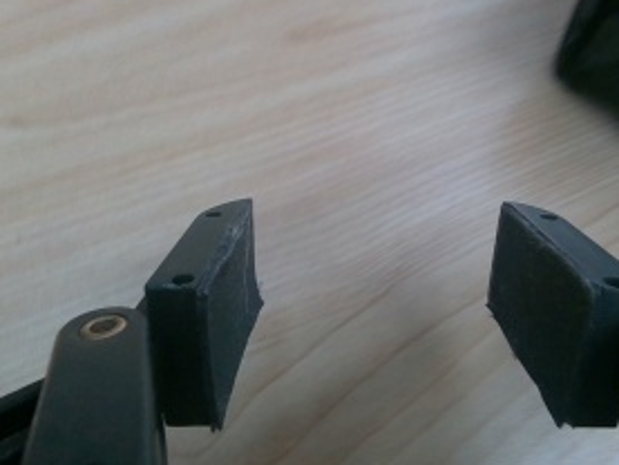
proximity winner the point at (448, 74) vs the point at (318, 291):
The point at (318, 291)
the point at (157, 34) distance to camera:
167 mm
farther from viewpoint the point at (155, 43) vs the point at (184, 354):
The point at (155, 43)
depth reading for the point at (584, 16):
136 mm
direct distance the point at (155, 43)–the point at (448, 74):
99 mm
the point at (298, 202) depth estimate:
138 mm
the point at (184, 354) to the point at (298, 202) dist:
72 mm
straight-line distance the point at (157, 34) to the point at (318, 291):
107 mm
